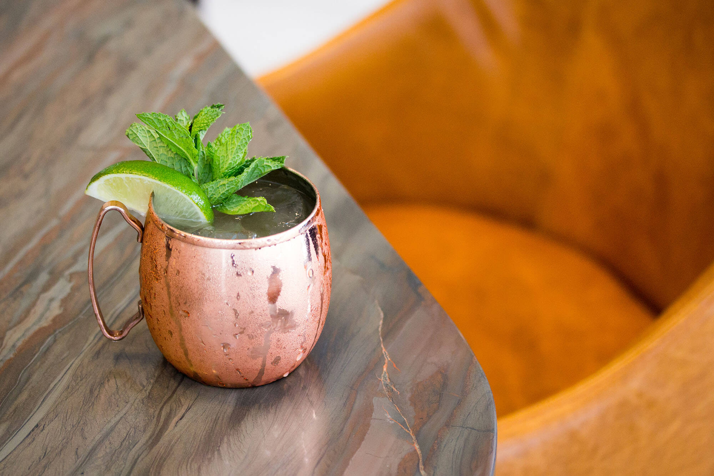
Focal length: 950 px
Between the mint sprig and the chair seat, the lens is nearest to the mint sprig.
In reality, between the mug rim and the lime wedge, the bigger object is the mug rim.
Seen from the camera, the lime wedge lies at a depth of 0.49m.
